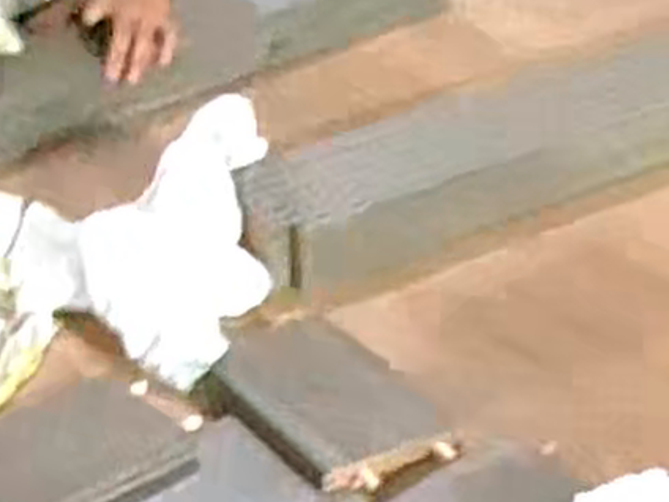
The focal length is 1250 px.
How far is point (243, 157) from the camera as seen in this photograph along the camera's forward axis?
1010 mm

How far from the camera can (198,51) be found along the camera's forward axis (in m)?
1.27

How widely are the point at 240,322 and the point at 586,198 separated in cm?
32.9

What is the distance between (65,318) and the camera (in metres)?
0.91

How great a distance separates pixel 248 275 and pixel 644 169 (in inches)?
14.38

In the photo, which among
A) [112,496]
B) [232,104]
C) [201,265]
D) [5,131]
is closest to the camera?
[112,496]

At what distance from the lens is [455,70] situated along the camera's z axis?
1.36 meters

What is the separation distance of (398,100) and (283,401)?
1.621 feet

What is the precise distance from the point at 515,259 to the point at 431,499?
12.53 inches

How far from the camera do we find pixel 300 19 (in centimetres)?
137.0

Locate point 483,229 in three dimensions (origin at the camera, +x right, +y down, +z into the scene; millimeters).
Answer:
(121, -18, 1044)

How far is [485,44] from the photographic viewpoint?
4.557 ft

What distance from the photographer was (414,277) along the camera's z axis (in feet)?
3.29

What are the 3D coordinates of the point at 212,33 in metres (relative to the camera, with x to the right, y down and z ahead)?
(-0.127, -0.226, 1.295)

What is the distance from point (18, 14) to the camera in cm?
122.0

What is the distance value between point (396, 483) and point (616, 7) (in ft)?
3.00

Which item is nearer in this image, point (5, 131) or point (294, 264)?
point (294, 264)

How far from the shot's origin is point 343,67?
52.45 inches

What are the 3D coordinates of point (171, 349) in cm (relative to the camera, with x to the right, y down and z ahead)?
(-11.5, 7.0, 87.7)

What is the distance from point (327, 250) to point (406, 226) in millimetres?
80

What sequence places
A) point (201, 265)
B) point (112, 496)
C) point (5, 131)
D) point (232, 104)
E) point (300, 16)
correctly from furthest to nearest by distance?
1. point (300, 16)
2. point (5, 131)
3. point (232, 104)
4. point (201, 265)
5. point (112, 496)

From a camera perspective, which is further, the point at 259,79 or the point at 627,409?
the point at 259,79

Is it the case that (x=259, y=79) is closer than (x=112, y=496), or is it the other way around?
(x=112, y=496)
